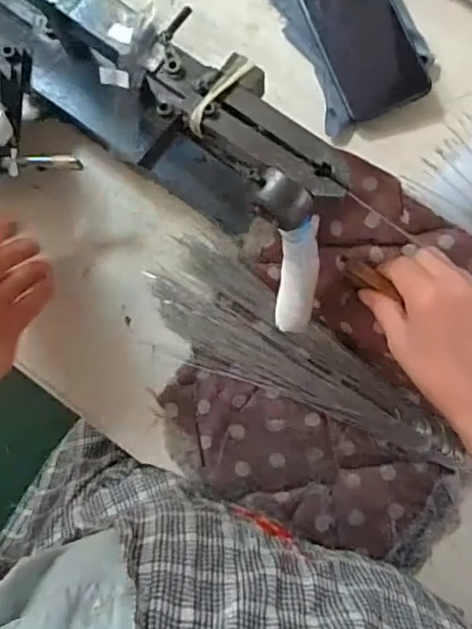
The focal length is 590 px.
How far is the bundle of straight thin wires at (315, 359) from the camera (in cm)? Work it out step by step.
Edge pixels: (171, 249), (452, 471)
Actual span ≈ 29.6 cm
Span in the image = √((452 − 171)² + (471 − 249)²) = 358 px
Distance = focal length × actual span ÷ span in the image = 590 × 29.6 ÷ 358 = 48.8 cm
